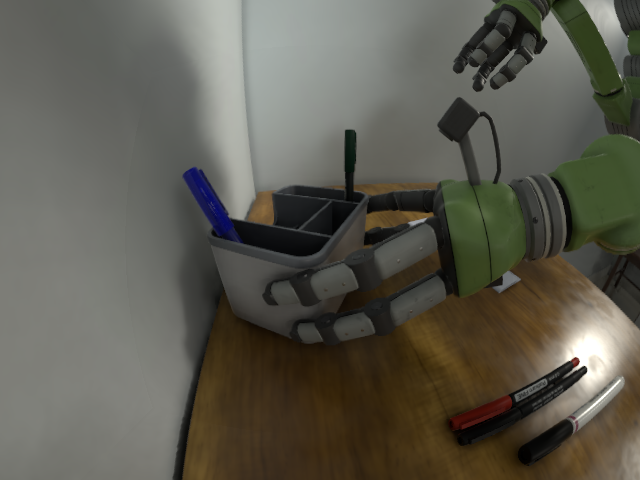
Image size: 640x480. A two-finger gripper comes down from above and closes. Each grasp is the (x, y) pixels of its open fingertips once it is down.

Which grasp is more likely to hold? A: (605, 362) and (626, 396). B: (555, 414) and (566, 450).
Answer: B

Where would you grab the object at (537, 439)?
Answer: [[557, 408], [567, 454]]

